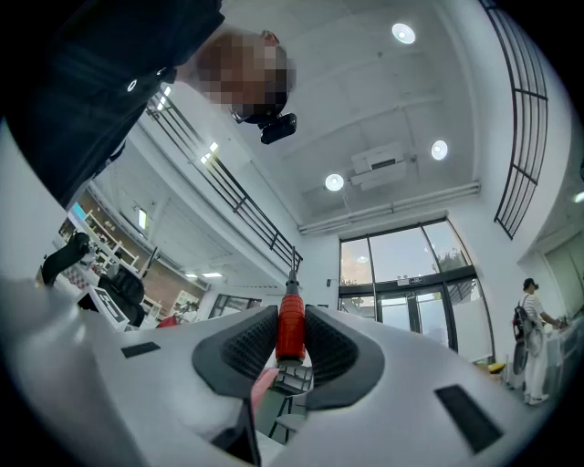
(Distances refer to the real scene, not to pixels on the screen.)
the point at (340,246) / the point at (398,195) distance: 264cm
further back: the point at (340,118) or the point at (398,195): the point at (398,195)
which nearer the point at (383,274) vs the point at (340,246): the point at (383,274)
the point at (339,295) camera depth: 338cm
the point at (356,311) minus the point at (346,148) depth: -73cm
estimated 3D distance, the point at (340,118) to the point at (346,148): 91cm
